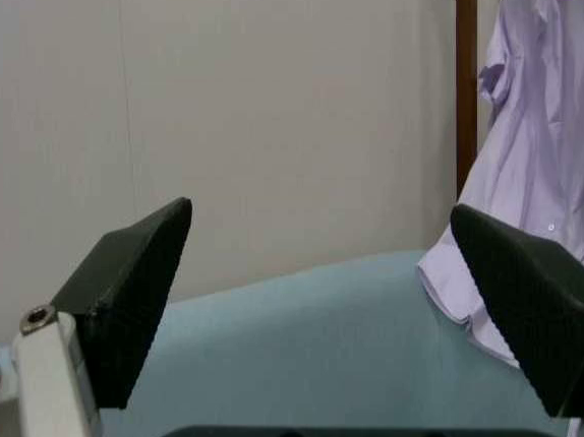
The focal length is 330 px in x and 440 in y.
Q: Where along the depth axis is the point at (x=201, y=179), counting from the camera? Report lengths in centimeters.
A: 65.6 cm.
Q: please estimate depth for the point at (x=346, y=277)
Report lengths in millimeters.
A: 654 mm.
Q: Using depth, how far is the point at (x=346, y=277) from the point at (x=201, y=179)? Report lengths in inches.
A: 12.7 in.
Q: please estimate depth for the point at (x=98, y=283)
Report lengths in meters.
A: 0.082 m.
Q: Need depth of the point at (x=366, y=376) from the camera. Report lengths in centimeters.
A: 65.0 cm.
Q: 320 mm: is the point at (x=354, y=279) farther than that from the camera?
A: Yes.
